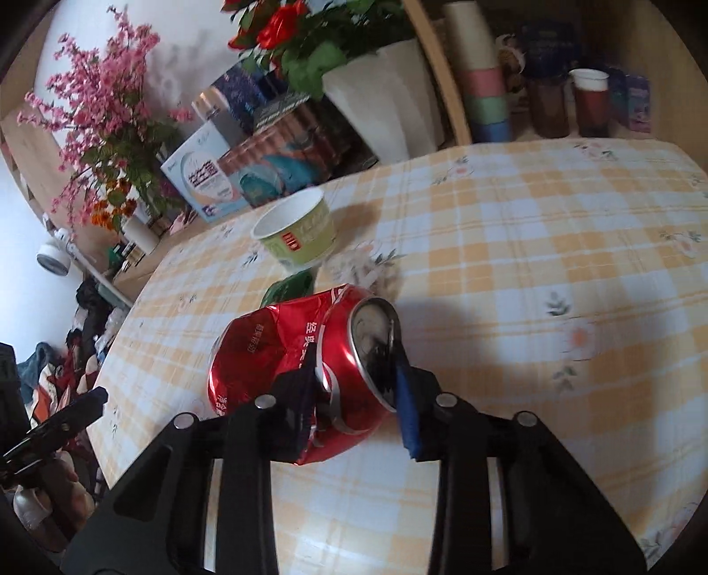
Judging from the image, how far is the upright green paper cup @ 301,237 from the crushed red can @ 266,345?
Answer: Approx. 12.7 cm
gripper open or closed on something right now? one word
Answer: closed
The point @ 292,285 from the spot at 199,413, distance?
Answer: Approx. 15.9 cm
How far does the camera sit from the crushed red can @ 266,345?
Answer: Approx. 14.2 cm
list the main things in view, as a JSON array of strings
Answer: ["crushed red can", "pale green paper cup", "crumpled clear plastic", "dark green object behind the can", "checked floral tablecloth", "pink flowers", "red flowers in a white pot", "boxes", "stack of coloured cups", "dark cups", "white lamp", "pile of clothes", "black gripper fingers"]
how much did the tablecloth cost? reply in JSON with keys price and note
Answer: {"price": null, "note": "can't tell the price from a photo"}
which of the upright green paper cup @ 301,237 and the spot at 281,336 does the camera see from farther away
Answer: The upright green paper cup @ 301,237
